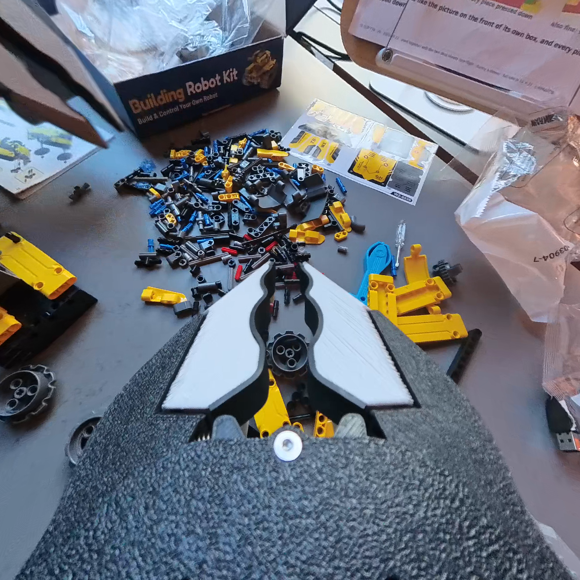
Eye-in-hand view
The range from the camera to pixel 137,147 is 12 inches.
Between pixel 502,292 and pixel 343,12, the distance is 15 inches.
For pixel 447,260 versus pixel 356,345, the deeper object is pixel 447,260.
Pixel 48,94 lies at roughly 8 inches from the camera.
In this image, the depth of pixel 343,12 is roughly 11 inches.
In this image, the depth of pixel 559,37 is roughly 9 inches.
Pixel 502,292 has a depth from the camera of 10 inches.
